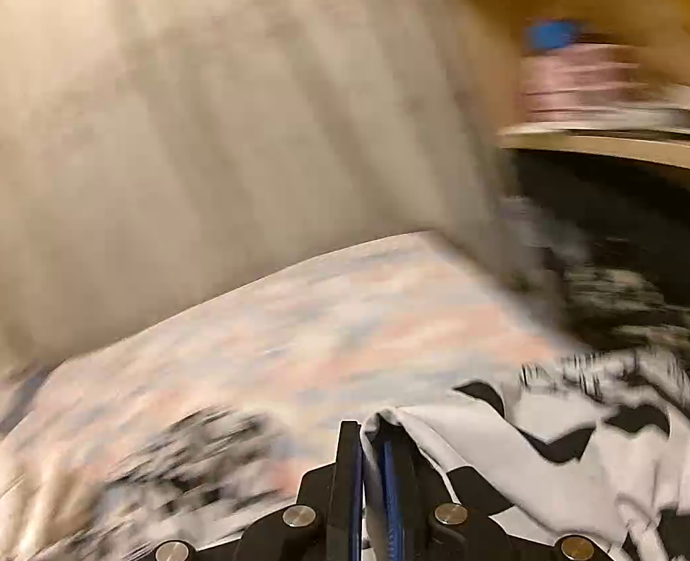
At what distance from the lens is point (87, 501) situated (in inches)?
22.54

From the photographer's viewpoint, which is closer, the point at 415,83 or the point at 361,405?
the point at 361,405

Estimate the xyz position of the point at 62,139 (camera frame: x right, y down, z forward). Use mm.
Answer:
(-1101, -585, 1264)

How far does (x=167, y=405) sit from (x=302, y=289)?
1.809 feet

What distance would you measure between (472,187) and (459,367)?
3.098ft

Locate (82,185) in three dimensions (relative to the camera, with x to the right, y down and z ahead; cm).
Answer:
(-103.2, -40.2, 135.4)

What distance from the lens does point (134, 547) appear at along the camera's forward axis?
46.8 cm

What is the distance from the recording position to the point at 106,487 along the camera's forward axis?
0.62 metres

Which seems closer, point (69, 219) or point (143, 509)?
point (143, 509)

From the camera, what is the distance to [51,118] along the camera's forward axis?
1.22 meters

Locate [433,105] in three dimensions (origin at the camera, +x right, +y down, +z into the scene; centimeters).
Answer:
(28.9, -59.2, 126.5)

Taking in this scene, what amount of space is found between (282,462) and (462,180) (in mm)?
1158

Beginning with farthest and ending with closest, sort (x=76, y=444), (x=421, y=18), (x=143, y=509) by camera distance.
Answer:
(x=421, y=18), (x=76, y=444), (x=143, y=509)

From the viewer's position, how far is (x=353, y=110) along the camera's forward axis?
1.30 m

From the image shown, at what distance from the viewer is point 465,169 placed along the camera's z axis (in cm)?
137.3

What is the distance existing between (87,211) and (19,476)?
117.9cm

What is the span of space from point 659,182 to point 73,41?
1887mm

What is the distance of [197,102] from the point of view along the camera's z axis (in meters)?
1.26

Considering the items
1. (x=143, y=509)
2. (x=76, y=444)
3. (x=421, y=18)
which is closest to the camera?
(x=143, y=509)

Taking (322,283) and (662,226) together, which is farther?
(322,283)

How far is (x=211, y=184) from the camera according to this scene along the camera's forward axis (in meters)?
1.40

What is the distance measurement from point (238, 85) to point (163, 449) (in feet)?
3.70

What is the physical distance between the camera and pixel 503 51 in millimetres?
1085
